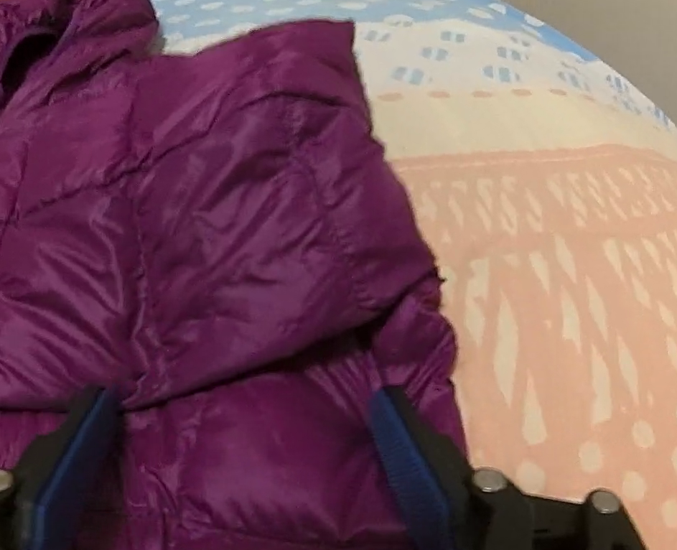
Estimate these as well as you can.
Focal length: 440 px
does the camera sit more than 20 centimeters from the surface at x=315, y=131 No.
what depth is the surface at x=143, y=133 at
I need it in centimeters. The camera is 15.2 centimeters from the surface at x=143, y=133.
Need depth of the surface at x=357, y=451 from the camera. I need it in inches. Somewhere near 3.8 inches.
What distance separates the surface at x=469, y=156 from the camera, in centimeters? About 20.8 centimeters from the camera.
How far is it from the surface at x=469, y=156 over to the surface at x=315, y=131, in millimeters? They're about 103 millimeters apart.
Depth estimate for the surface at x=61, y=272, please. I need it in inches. Somewhere near 4.2 inches.
